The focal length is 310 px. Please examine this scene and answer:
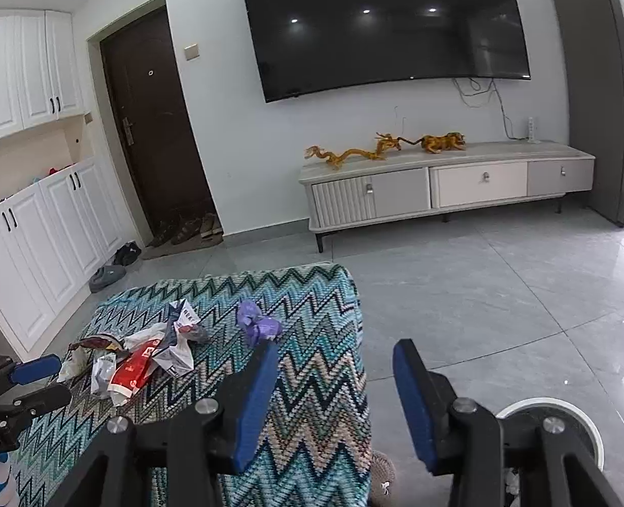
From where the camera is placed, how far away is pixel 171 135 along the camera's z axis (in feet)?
7.284

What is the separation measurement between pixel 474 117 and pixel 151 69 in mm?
2390

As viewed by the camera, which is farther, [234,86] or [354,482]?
[234,86]

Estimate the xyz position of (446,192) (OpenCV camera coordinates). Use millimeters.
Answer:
(681, -318, 1464)

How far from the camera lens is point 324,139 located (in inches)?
63.39

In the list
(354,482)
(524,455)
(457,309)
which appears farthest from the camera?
(457,309)

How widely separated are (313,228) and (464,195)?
2.655 feet

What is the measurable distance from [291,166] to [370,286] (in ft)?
2.735

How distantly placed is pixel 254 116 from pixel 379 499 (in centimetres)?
172.5

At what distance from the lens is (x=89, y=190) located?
1.969 meters

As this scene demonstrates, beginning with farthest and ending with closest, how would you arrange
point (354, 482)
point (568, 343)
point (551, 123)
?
1. point (551, 123)
2. point (568, 343)
3. point (354, 482)

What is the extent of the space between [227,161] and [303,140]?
1.508 feet

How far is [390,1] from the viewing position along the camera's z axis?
3.914ft

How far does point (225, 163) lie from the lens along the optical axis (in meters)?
1.725

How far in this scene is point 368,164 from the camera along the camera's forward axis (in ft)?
4.847

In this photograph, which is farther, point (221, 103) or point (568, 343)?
point (221, 103)

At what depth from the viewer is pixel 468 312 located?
39.51 inches

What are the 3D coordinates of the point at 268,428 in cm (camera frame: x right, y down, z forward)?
(-5.1, 19.1, 30.2)

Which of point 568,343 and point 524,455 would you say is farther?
point 568,343

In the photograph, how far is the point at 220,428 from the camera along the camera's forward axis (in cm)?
7.4

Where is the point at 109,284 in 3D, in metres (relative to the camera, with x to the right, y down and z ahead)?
(-1.500, 0.208, 1.938)

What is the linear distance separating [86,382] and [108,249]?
2.183 metres

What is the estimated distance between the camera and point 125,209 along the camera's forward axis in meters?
2.290
